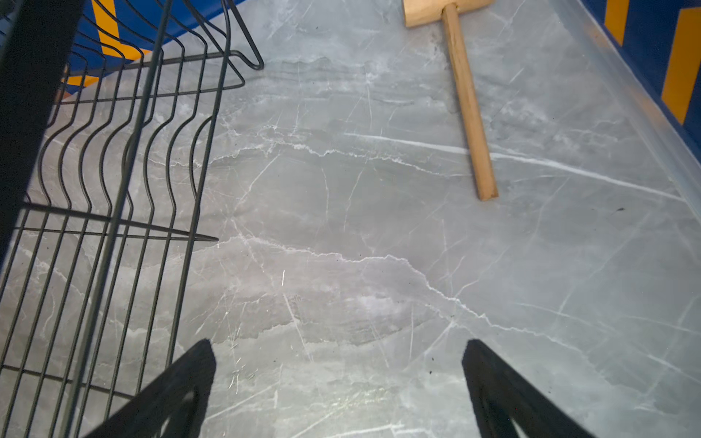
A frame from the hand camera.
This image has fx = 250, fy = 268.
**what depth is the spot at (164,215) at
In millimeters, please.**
243

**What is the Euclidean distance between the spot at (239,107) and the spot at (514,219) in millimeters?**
262

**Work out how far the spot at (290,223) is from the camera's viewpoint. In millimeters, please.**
213

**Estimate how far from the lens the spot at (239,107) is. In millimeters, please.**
250

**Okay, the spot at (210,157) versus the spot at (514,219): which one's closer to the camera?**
spot at (514,219)

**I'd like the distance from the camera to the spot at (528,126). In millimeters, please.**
186

